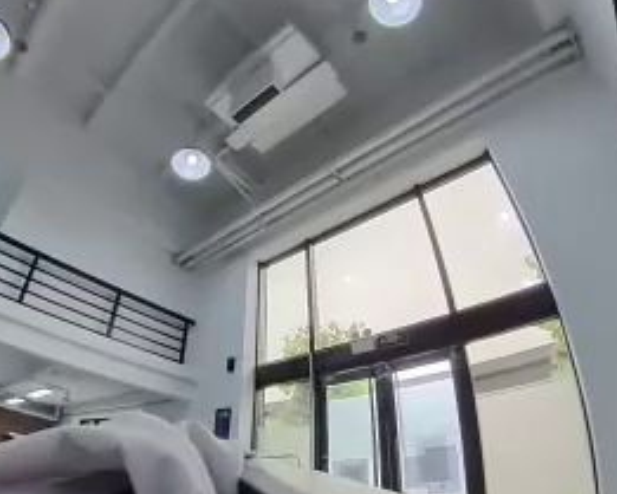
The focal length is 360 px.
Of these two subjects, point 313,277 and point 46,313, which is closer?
point 46,313

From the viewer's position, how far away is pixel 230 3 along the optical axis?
413.8cm

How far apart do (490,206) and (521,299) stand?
3.731 ft

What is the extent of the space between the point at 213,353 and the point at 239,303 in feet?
2.822

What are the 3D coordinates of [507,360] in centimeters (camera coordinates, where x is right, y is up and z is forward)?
(192.5, -102.2, 324.0)

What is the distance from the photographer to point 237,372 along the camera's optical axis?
15.160ft

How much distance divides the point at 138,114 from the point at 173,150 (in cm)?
84.2

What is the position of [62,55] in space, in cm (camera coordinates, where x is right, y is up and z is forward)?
(-351.1, 304.3, 424.4)

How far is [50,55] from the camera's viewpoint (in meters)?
4.202

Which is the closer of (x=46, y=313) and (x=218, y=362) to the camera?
(x=46, y=313)

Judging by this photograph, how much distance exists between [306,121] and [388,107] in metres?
1.257

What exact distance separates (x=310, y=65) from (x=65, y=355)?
15.320 ft

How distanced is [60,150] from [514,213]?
6476 millimetres

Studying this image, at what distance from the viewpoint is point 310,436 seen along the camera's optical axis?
3.877 metres

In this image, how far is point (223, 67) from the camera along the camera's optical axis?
4.768 m

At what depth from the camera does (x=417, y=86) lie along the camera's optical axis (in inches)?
190.39

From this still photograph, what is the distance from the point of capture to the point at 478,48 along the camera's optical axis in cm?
450.3

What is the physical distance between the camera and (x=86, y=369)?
3.794 m

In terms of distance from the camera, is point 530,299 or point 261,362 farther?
point 261,362

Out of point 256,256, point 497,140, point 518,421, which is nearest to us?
point 518,421

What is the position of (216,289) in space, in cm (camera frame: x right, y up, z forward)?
(-151.7, -70.3, 575.0)

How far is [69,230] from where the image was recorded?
4.628 m

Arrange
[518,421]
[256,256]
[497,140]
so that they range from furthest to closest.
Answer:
[256,256], [497,140], [518,421]
